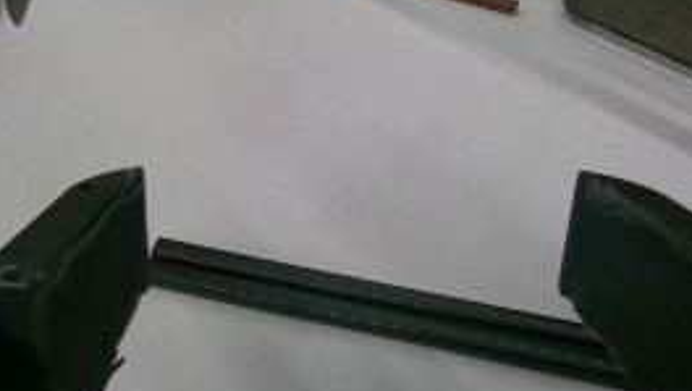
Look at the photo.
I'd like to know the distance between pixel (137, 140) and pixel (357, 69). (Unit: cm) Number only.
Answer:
8.2
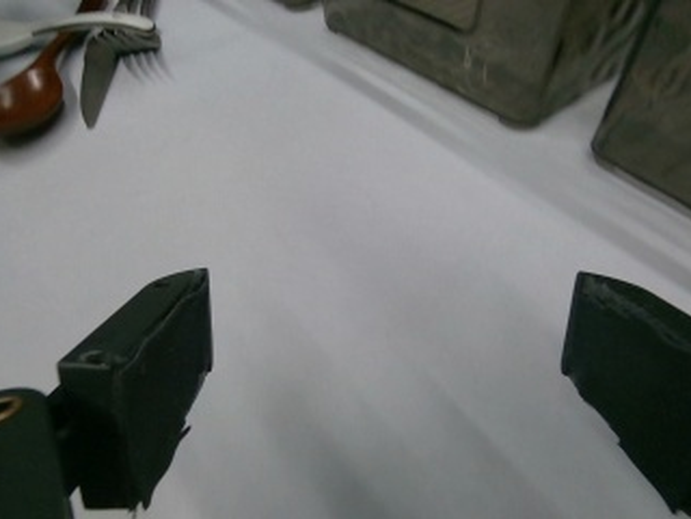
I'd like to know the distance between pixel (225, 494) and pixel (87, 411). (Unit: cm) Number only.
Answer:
7.2
